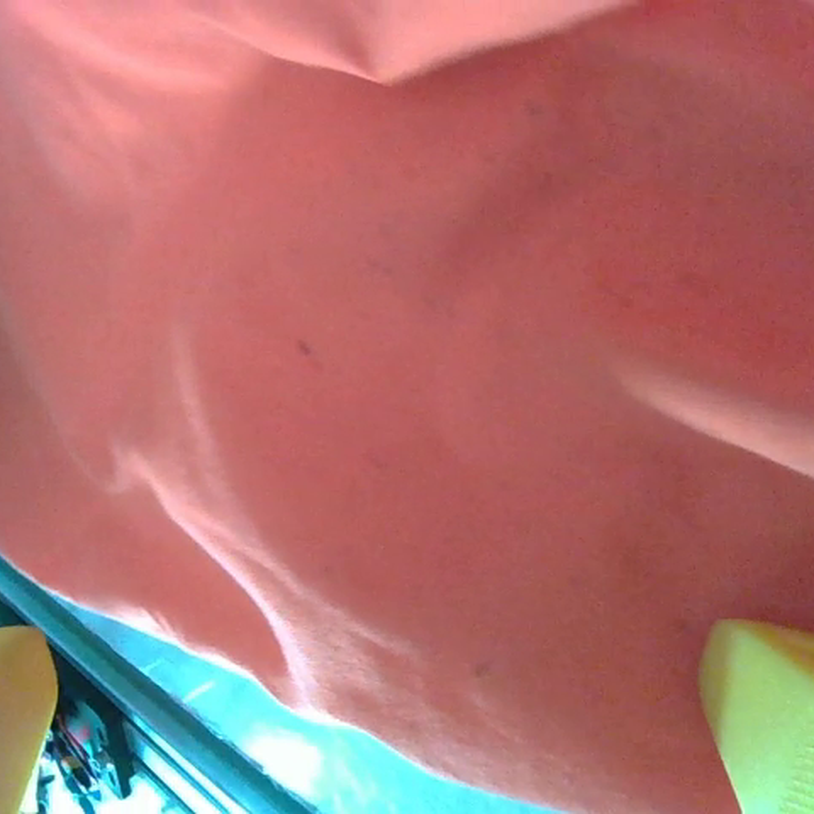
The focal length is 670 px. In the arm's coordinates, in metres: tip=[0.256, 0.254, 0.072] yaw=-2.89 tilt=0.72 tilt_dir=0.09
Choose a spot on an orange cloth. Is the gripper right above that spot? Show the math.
Orange cloth: pixel (473, 372)
Where the gripper would land: (507, 550)
Error right in the picture ≈ -0.009 m
Error up in the picture ≈ 0.031 m
Picture right, in the arm's axes = (cos(yaw), sin(yaw)) = (cos(-2.89), sin(-2.89)) = (-0.969, -0.249)
Picture up, in the arm's axes = (-sin(yaw), cos(yaw)) = (0.249, -0.969)
Move = error right · picture right + error up · picture up = -0.009 · (-0.969, -0.249) + 0.031 · (0.249, -0.969) = (0.016, -0.028) m
New position = tip + move = (0.256, 0.254) + (0.016, -0.028) = (0.272, 0.226) m
Distance to move = √(0.016² + (-0.028)²) = 0.032 m
Lined up (within 0.02 m)? 0.032 ≥ 0.02, so no
